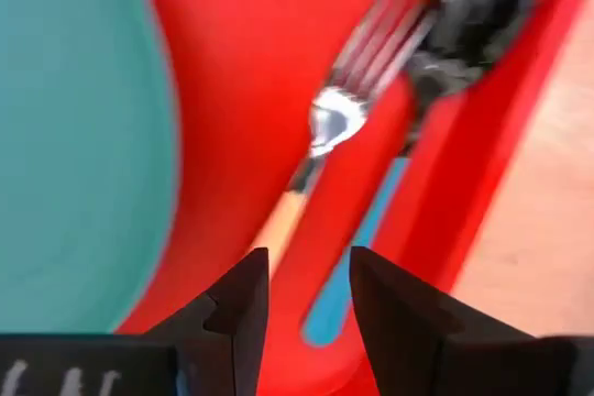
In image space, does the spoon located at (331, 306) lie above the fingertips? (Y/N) N.
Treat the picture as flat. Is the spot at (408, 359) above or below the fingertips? Below.
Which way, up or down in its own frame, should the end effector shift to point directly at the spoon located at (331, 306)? Down.
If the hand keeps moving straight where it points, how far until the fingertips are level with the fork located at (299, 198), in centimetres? 5.8 centimetres.
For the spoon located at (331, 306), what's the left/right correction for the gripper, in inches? 0.8 inches right.
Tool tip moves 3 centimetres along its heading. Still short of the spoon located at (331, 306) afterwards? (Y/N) Y.
